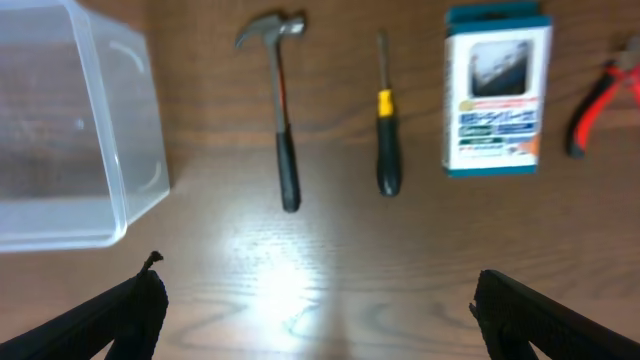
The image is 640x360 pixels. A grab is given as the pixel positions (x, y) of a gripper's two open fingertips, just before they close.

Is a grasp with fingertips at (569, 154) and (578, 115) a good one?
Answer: No

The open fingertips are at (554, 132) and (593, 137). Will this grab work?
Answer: Yes

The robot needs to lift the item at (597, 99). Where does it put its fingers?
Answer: [[564, 113], [596, 125]]

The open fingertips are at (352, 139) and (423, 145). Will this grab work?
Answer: Yes

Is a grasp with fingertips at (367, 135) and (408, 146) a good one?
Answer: Yes

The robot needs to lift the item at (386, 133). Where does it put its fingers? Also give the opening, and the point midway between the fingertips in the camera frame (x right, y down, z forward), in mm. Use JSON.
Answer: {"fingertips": [[366, 145], [409, 143]], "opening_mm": 40, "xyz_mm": [68, -33, 310]}

